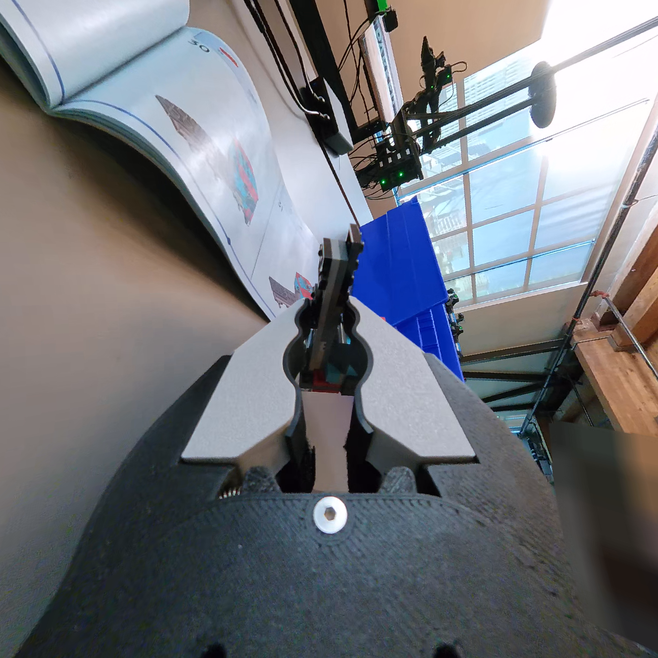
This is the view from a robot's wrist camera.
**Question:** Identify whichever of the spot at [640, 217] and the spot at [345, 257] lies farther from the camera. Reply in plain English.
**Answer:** The spot at [640, 217], I'd say.

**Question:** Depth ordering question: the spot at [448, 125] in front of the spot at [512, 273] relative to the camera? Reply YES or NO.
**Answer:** YES

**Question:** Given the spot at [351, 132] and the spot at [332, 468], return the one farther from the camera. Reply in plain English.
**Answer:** It's the spot at [351, 132].

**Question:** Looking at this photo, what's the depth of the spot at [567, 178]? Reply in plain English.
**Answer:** It's about 9.0 feet away.

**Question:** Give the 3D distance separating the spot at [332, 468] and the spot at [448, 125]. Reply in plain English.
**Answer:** I'd say 9.8 feet.

